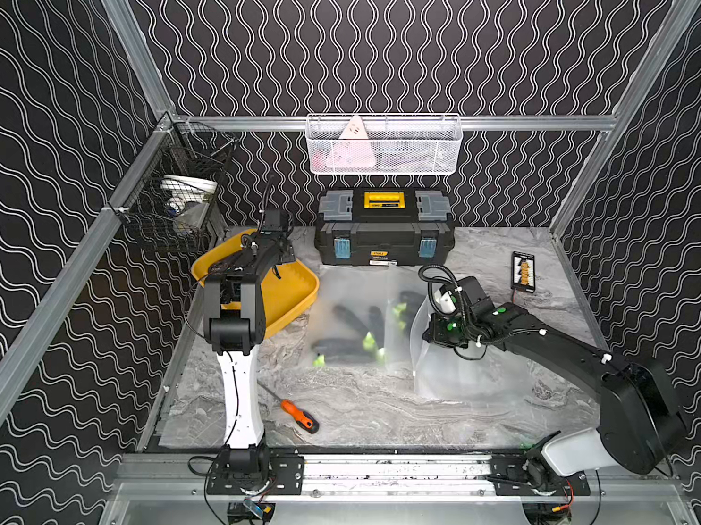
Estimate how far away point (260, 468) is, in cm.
67.5
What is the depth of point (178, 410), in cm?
85.1
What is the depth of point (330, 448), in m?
0.808
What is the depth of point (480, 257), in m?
1.156
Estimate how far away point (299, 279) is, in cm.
109.4
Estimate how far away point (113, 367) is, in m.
0.754
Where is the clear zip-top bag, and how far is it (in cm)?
(346, 328), 97.5 cm
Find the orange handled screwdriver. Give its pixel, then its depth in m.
(303, 419), 0.808 m
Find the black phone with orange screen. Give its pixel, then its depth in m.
(522, 264), 1.111 m
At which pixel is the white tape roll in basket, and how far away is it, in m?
(181, 189), 0.807 m
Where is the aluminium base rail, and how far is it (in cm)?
(148, 477), 76.8 cm
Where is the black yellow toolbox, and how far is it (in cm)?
(372, 228), 99.9 cm
